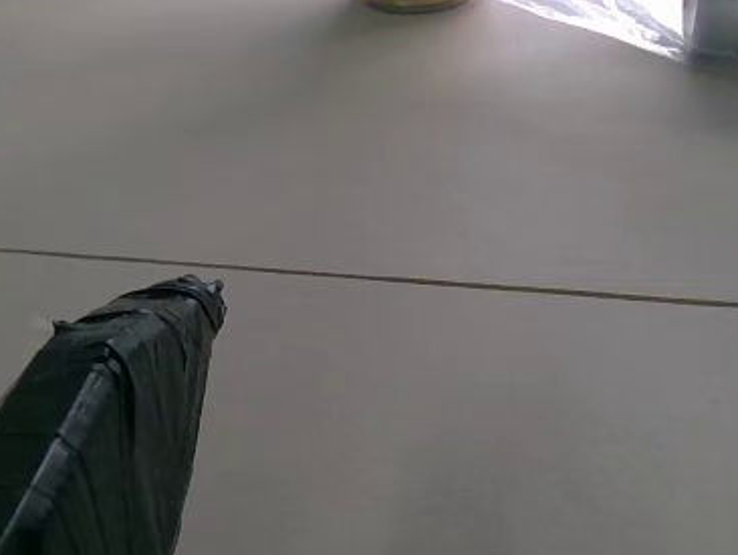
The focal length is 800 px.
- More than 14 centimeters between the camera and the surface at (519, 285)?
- Yes
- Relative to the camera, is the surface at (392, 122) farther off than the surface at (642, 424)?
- Yes
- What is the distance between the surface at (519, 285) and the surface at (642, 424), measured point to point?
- approx 5.3 centimeters
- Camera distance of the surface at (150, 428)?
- I'd say 7.8 centimeters.
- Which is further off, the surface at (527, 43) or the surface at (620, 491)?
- My answer is the surface at (527, 43).
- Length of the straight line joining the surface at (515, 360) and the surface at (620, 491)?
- approx 4.2 centimeters
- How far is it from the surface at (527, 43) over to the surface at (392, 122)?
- Somewhere around 8.2 centimeters.
